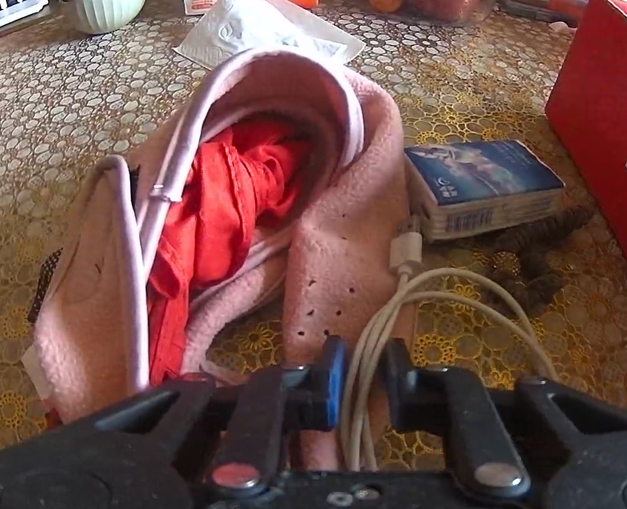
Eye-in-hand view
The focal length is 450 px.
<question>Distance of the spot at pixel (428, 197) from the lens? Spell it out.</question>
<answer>Nineteen centimetres</answer>
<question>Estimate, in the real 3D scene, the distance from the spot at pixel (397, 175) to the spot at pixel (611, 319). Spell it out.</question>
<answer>Thirteen centimetres</answer>
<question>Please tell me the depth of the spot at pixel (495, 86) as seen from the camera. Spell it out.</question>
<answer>Thirty-one centimetres</answer>
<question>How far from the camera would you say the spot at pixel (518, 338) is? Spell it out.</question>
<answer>Eighteen centimetres</answer>
